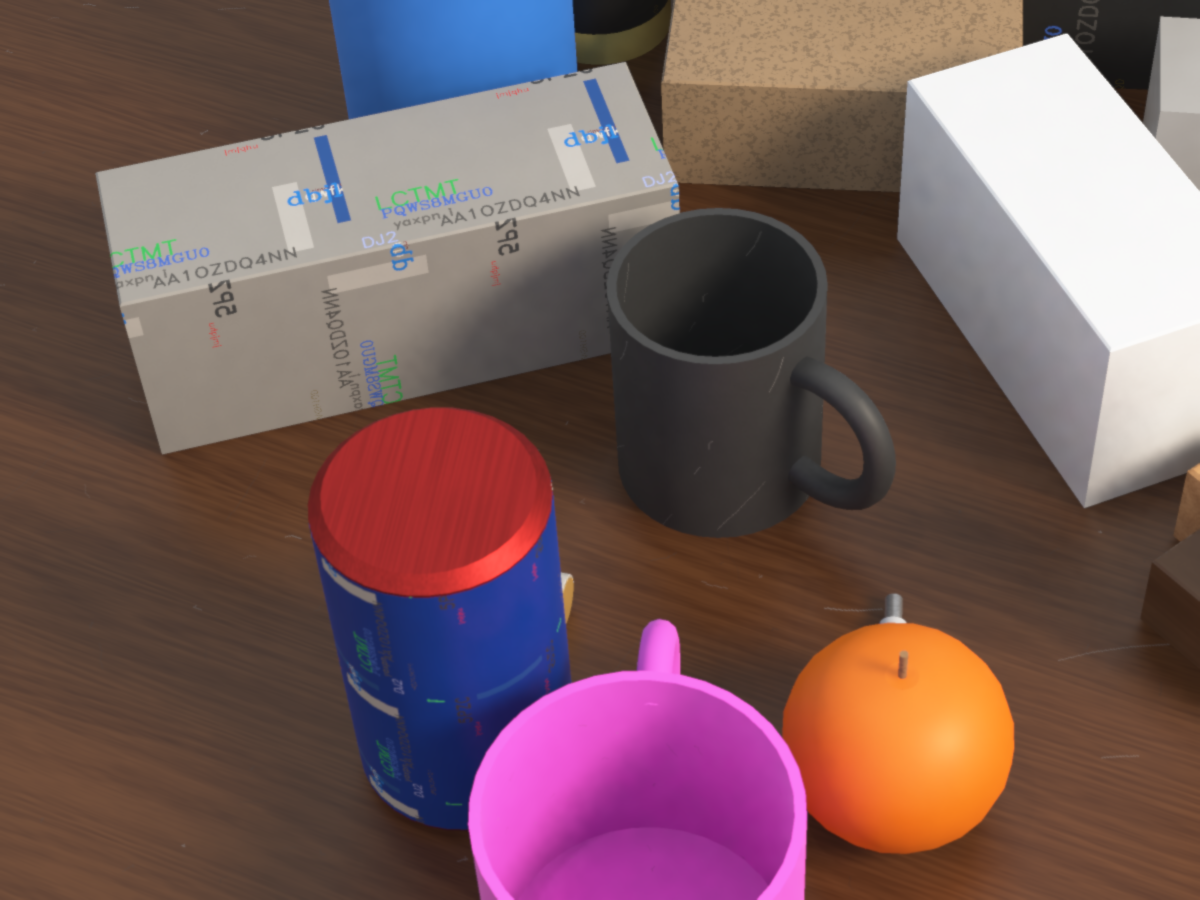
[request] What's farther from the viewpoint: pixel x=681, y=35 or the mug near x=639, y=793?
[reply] pixel x=681, y=35
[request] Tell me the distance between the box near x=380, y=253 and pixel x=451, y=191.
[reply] about 1.3 inches
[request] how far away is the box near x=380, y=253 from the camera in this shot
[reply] about 30.0 inches
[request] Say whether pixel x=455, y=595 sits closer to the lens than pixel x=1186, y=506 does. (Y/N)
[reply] Y
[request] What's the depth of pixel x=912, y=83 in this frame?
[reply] about 31.4 inches
